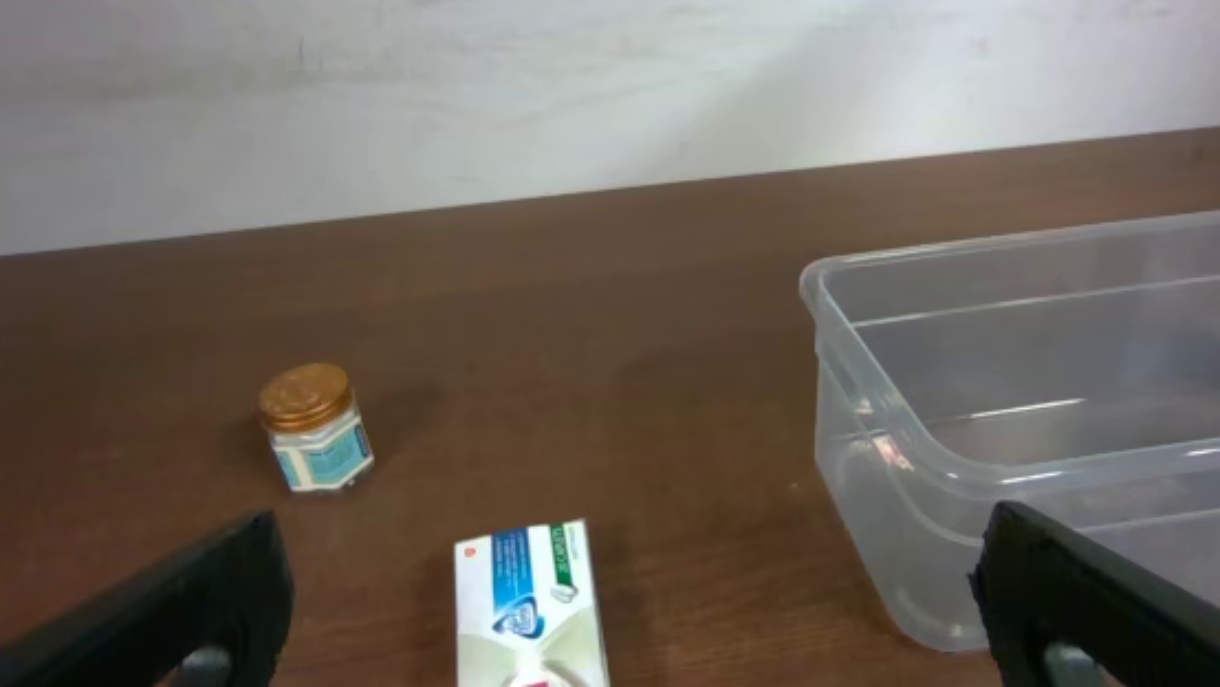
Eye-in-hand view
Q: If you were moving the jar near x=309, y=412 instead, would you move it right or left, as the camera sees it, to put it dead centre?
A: right
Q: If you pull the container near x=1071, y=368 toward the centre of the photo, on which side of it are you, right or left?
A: left
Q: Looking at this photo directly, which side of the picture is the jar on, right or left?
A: left
